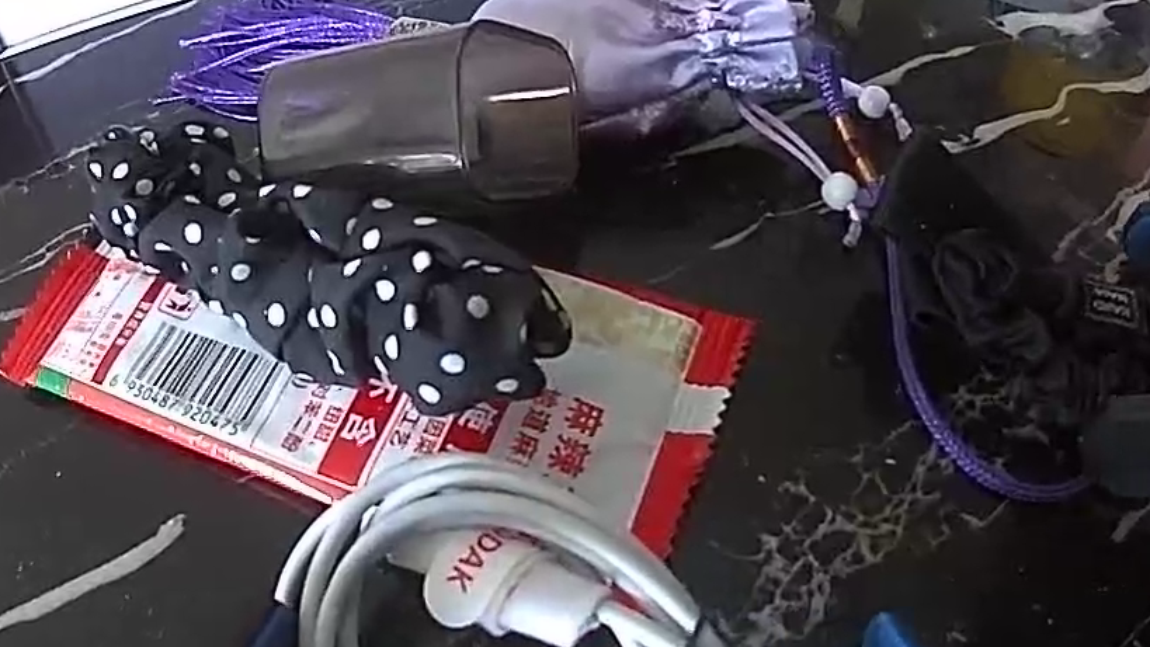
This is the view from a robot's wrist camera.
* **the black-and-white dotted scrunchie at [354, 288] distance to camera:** 5 in
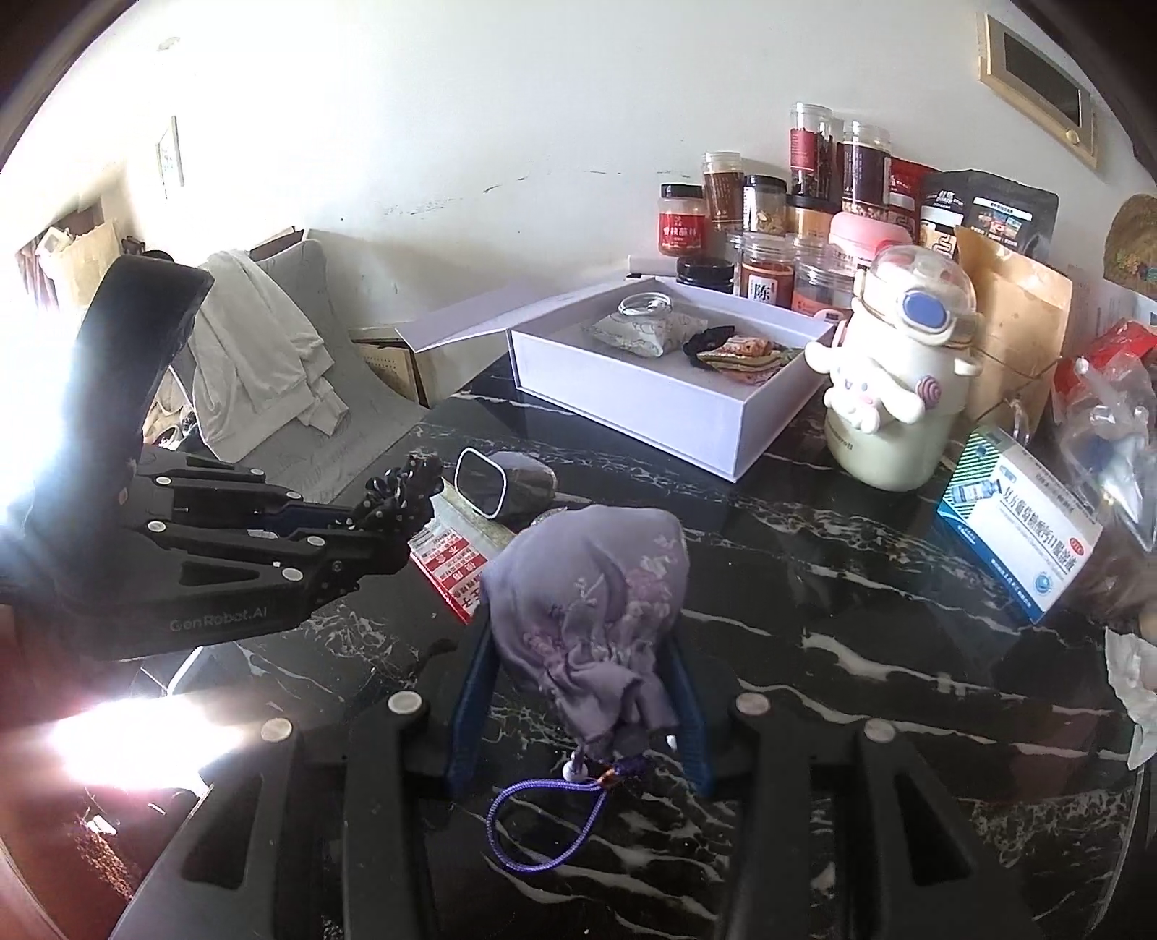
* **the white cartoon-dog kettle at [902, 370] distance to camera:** 8 in
